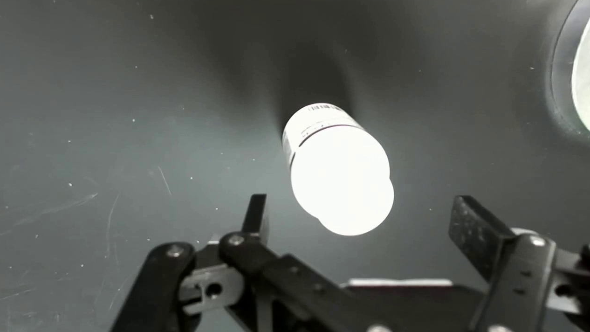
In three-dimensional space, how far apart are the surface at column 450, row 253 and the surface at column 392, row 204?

8.3 cm.

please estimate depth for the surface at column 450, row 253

31.8 cm.

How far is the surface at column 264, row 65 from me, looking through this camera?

24.0 cm.

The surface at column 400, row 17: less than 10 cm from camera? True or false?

False.

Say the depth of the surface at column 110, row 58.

22.7 cm.

